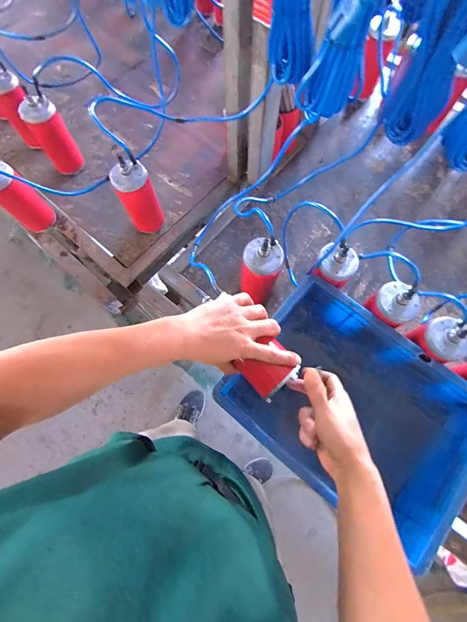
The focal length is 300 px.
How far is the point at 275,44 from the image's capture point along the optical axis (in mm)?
427

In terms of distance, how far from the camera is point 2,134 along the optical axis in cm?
87.6

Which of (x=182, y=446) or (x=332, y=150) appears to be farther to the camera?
(x=332, y=150)

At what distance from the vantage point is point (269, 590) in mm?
329

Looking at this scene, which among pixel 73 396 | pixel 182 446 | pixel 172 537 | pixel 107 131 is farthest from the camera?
pixel 107 131

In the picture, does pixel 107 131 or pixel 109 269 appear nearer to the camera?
pixel 107 131

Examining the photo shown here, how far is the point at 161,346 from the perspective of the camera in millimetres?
394

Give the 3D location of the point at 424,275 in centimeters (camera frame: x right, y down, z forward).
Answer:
(46.6, -8.7, 72.9)

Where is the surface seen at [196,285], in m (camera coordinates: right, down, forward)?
(-0.091, -0.063, 0.733)

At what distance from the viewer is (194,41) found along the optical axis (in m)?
0.983

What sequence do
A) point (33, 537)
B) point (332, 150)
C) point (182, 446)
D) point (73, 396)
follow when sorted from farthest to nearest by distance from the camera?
point (332, 150) > point (182, 446) > point (73, 396) > point (33, 537)

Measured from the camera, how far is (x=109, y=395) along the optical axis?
4.627 ft

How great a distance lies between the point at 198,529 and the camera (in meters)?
0.307

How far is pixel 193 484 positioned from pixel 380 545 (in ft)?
0.726

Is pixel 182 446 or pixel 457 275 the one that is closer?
pixel 182 446

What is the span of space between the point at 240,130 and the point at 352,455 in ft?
2.186

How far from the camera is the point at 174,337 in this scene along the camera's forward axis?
1.316 feet

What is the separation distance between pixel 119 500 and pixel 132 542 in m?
0.044

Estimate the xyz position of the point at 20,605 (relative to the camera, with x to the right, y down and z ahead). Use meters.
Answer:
(-0.121, 0.168, 0.171)

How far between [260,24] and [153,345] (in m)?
0.525

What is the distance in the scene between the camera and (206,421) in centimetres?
136.9

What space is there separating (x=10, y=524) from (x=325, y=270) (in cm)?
52.4

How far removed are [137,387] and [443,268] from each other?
49.54 inches
